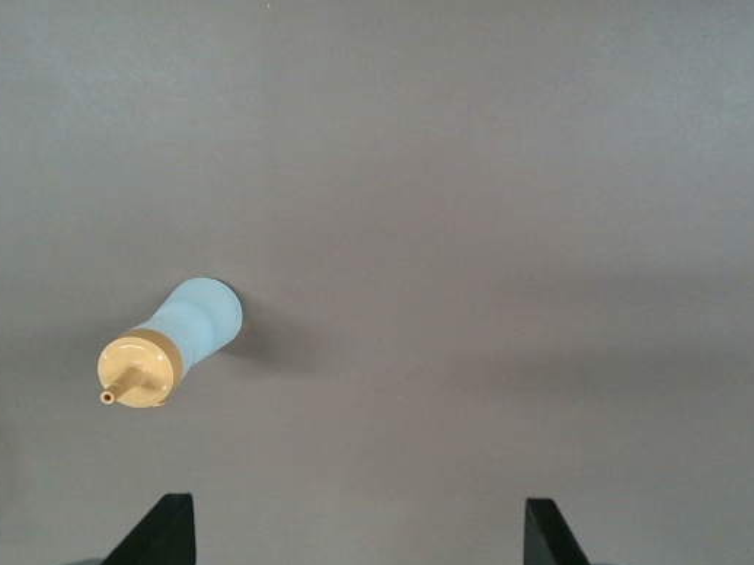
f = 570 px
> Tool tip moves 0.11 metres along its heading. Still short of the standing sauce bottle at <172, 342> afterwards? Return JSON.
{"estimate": true}
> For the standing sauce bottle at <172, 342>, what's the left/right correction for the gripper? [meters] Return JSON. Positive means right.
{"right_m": -0.150}
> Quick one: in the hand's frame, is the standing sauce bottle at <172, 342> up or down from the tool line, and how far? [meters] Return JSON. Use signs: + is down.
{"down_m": -0.005}
